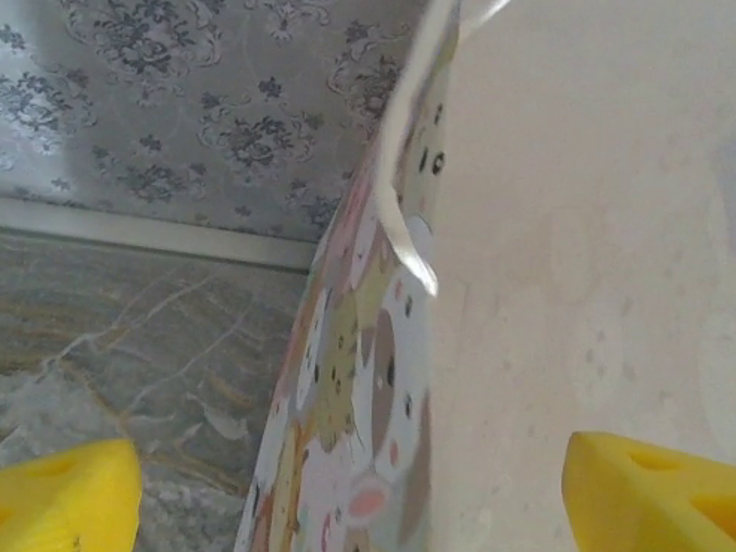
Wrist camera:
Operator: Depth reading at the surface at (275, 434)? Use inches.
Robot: 11.4 inches
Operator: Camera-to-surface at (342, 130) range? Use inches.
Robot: 12.0 inches
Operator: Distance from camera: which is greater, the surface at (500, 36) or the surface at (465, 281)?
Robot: the surface at (465, 281)
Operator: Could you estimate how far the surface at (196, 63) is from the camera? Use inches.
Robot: 10.2 inches
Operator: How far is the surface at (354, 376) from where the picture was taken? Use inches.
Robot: 6.5 inches
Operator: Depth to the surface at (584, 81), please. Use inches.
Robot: 10.6 inches
